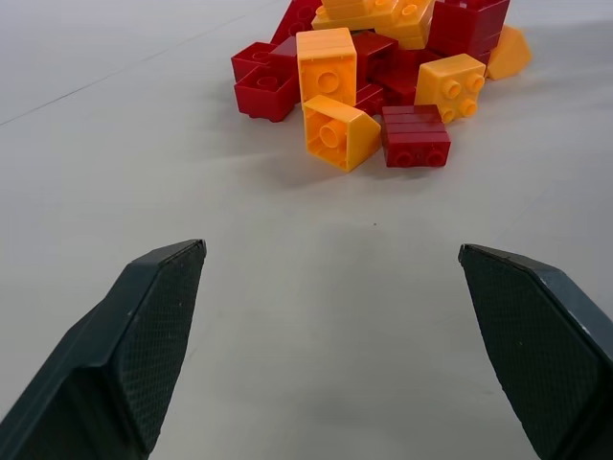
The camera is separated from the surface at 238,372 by 11 centimeters.
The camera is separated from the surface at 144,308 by 6 centimeters.
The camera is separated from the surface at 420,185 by 17 centimeters.
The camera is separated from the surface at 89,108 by 26 centimeters.
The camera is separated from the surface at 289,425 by 10 centimeters.
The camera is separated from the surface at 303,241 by 15 centimeters.
